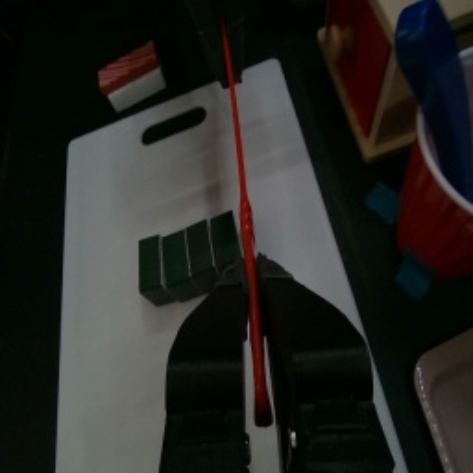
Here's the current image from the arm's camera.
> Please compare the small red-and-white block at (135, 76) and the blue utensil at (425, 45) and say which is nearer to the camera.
The blue utensil.
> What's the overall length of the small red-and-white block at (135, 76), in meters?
0.068 m.
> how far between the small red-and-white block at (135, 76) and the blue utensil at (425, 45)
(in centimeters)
28.1 cm.
